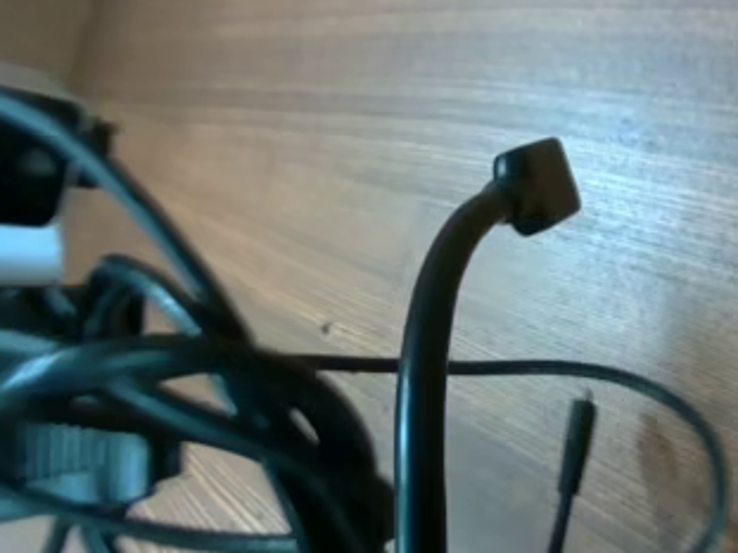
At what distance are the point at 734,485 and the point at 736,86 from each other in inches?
6.48

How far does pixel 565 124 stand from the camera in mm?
380

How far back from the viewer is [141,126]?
750 mm

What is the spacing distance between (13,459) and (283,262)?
0.340m

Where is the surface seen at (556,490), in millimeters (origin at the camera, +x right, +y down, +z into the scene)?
(87, 99, 345)

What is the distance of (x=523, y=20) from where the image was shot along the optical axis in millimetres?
415

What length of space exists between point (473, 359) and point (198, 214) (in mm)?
322

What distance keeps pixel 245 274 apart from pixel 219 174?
99mm

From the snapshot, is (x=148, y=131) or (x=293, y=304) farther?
(x=148, y=131)

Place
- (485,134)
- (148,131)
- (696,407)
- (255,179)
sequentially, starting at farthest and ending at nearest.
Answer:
(148,131) → (255,179) → (485,134) → (696,407)

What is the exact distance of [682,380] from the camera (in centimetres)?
31.1

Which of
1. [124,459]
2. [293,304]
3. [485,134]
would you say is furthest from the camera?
[293,304]

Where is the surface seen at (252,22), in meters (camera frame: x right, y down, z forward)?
(-0.090, -0.198, 0.627)

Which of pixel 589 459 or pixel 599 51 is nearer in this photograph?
pixel 589 459

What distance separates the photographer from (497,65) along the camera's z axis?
422 mm

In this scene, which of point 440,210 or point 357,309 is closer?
point 440,210

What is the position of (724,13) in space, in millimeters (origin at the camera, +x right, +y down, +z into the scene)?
(153, -113, 328)

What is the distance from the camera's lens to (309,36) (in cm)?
56.2

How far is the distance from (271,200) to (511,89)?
0.701 feet

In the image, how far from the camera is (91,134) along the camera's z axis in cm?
23.5

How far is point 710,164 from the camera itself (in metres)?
0.320

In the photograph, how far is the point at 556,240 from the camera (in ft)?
1.220

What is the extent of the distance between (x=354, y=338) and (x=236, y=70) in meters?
0.276
